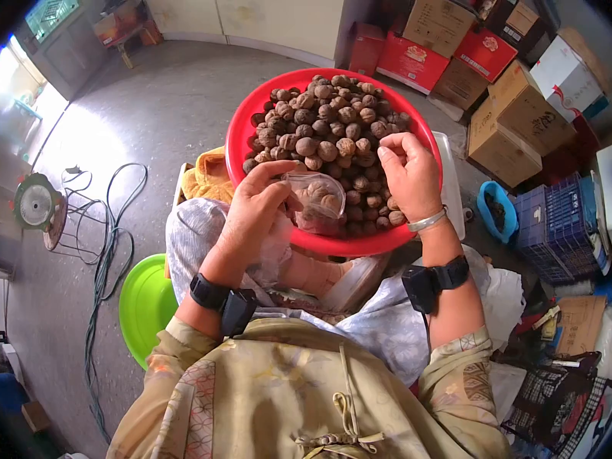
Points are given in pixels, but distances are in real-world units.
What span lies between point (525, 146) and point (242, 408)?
56.44 inches

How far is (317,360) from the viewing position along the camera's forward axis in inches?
10.63

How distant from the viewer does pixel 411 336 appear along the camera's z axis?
341 mm

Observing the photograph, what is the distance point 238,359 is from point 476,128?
1466mm

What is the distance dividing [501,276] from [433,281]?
55.9 centimetres

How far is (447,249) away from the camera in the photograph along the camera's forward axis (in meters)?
0.26

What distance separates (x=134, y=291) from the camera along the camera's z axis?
28.15 inches

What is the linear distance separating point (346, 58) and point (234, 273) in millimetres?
1351

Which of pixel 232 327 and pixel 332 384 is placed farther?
pixel 232 327

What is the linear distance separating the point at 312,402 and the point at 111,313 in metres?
1.29

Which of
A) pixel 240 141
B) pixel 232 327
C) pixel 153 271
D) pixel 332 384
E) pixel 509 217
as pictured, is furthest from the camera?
pixel 509 217

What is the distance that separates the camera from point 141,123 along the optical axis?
1129 mm

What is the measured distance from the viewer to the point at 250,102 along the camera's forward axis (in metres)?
0.48

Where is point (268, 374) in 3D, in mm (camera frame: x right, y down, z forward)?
(-44, 162, 226)

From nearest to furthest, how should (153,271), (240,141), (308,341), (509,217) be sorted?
1. (308,341)
2. (240,141)
3. (153,271)
4. (509,217)

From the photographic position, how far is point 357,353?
1.033ft

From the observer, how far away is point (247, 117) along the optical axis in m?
0.48

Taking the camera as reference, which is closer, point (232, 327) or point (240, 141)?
point (232, 327)

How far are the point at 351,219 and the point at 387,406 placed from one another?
0.37 m

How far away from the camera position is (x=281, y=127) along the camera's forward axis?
1.466 ft

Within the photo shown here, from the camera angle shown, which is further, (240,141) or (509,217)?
(509,217)

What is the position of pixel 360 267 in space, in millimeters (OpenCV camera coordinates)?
(134, 95, 570)

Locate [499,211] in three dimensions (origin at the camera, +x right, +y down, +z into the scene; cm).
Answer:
(108.9, -10.6, 99.5)
